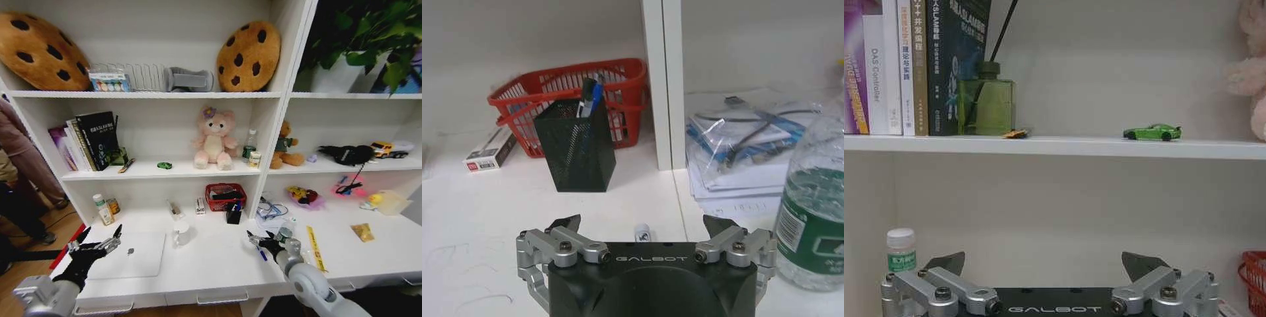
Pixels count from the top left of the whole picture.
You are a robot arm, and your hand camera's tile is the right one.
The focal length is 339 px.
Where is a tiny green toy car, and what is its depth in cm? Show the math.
Location: (1152, 131)
Edges: (1123, 131), (1181, 133)
Size in the image = √((1181 − 1123)² + (133 − 131)²) = 58 px
True size ≈ 8.2 cm
Distance from the camera = focal length × true size / size in the image = 339 × 8.2 / 58 = 47.9 cm
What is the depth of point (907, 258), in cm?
50.0
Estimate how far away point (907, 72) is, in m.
0.48
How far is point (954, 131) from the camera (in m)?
0.54
